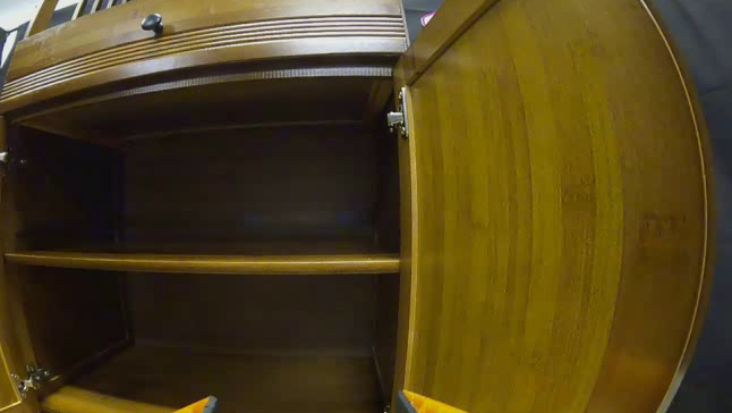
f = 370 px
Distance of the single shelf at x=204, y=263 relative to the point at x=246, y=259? 45 mm.
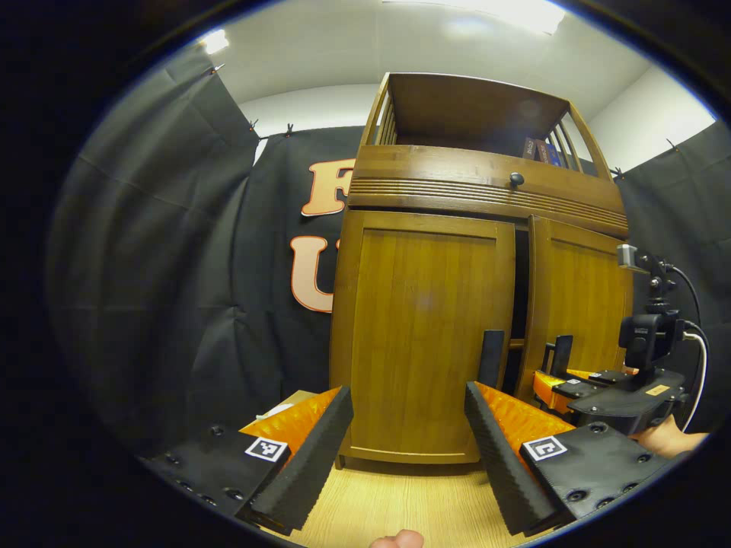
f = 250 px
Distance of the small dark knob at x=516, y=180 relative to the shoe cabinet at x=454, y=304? 255 mm.
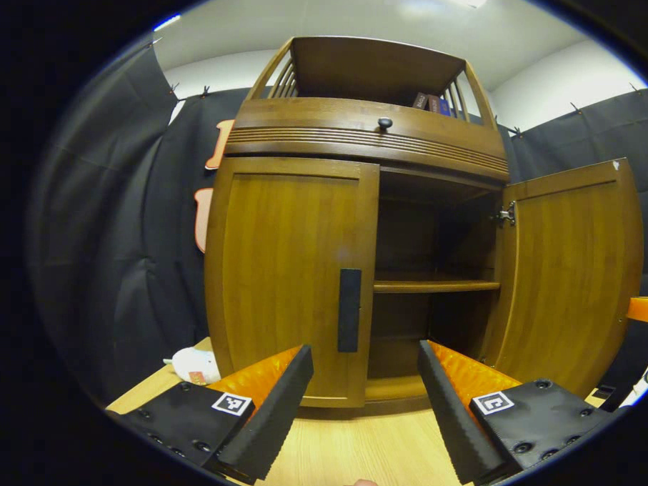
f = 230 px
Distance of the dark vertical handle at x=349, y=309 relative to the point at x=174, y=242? 937 mm.
